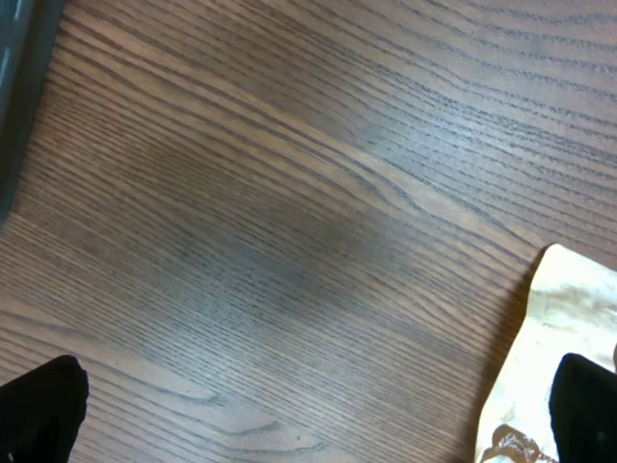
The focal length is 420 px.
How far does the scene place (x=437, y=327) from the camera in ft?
0.753

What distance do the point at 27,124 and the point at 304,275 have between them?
0.161 metres

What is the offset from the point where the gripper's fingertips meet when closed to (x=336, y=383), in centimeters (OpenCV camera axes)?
(1.7, 5.4, 14.4)

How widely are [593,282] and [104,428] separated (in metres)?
0.293

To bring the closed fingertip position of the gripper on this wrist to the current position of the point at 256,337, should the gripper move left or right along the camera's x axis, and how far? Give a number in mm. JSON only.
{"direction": "left", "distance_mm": 28}

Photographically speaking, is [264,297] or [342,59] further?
[264,297]

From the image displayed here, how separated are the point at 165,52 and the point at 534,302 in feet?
0.755

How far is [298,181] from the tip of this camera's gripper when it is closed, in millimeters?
133

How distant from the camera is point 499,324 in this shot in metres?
0.228

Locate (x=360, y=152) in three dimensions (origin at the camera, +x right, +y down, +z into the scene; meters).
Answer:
(0.026, -0.040, 0.211)

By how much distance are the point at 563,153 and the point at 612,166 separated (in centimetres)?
2.6

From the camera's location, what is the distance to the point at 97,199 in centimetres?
22.0

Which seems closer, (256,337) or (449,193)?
(449,193)

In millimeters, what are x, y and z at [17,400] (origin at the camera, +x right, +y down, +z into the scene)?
(-53, 31, 75)

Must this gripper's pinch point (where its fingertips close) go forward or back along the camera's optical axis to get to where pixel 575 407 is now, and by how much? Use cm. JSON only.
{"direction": "back", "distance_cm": 2.2}

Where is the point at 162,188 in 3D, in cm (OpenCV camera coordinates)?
(-7.6, -2.3, 21.8)

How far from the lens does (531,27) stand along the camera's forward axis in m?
0.195

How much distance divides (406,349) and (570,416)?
161mm

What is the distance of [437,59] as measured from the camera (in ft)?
0.656

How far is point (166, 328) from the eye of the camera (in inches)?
9.27

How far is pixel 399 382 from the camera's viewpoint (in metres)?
0.238

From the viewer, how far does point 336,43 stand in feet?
0.655

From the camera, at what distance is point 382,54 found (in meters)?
0.200

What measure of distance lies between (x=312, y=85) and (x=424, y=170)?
2.76 inches
